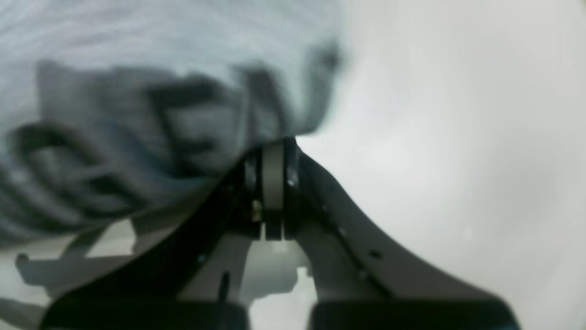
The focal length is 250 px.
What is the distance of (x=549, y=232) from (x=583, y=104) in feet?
0.200

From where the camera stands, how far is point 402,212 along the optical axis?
109 millimetres

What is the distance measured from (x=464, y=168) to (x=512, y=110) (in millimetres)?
32

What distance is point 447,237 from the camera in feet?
0.371

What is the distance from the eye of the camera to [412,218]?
11.0cm

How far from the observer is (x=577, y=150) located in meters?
0.112

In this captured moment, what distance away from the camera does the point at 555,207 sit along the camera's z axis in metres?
0.117

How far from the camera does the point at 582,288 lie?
0.130 m

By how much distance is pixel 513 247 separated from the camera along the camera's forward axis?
11.9 centimetres

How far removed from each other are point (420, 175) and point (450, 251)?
0.130 ft

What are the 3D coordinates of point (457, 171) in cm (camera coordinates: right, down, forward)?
(7.1, 0.3, 10.9)

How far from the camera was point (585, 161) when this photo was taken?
0.112 m

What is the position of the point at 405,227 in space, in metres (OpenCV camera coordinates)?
(0.049, 0.027, 0.110)

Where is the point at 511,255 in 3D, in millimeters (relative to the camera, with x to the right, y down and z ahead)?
(105, 43, 119)

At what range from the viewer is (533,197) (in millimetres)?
115
